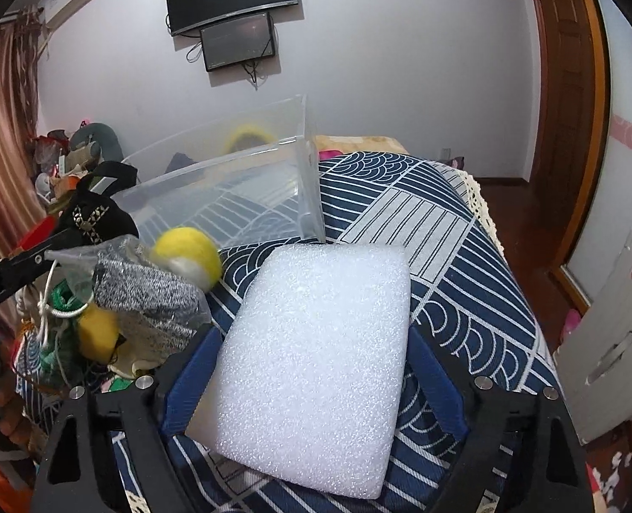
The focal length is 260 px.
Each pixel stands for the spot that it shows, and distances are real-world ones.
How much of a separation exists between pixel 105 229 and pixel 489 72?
2.036m

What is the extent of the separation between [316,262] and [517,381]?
0.123 m

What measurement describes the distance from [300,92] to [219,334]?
151.3 centimetres

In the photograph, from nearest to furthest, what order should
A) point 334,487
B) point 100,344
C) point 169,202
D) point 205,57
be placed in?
point 334,487 < point 100,344 < point 169,202 < point 205,57

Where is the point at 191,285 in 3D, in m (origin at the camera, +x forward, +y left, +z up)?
(0.124, 0.063, -0.015)

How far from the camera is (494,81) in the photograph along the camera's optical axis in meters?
1.174

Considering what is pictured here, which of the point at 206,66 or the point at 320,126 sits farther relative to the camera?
the point at 320,126

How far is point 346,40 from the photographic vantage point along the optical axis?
1.085 meters

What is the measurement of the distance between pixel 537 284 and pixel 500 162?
1.085m

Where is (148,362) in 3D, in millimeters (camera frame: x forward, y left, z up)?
(121, 97, -61)

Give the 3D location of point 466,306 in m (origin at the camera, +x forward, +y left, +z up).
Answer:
(0.127, -0.084, -0.027)

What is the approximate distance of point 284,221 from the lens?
17.2cm

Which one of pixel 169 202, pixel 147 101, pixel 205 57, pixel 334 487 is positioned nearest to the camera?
pixel 334 487

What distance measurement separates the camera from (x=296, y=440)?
0.246 feet

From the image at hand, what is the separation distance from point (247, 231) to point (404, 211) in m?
0.114

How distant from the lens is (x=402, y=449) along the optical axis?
0.275 feet

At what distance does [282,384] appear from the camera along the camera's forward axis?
0.298 ft

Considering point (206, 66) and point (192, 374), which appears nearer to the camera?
point (192, 374)

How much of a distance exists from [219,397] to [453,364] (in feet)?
0.292

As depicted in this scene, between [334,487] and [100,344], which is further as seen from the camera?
[100,344]

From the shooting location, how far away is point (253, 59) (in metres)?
1.094

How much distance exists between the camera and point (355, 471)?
0.213 ft

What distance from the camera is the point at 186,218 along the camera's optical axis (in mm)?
168
